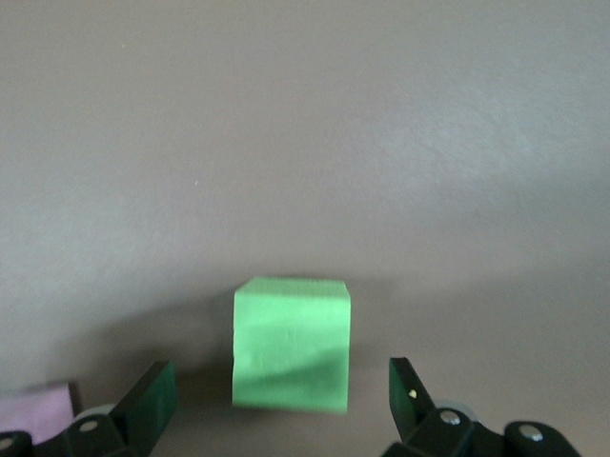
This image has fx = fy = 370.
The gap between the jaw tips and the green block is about 1.2 inches.
